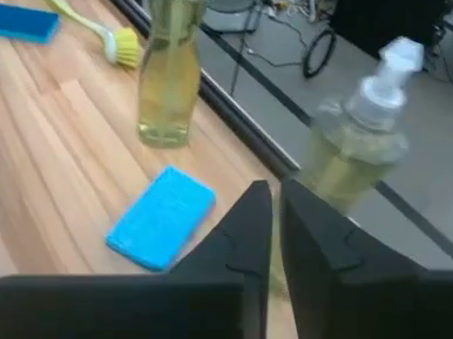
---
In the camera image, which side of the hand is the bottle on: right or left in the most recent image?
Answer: right
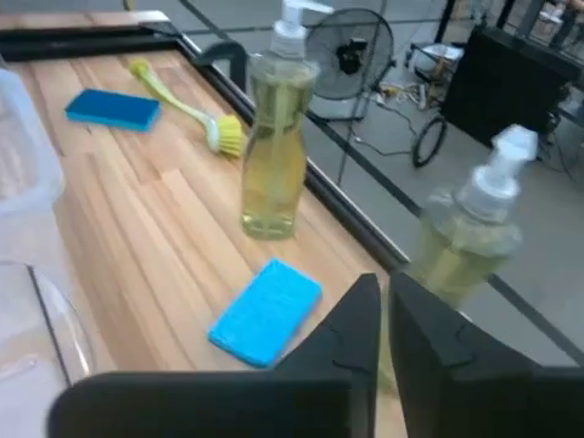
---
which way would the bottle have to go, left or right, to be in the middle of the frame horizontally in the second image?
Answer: left
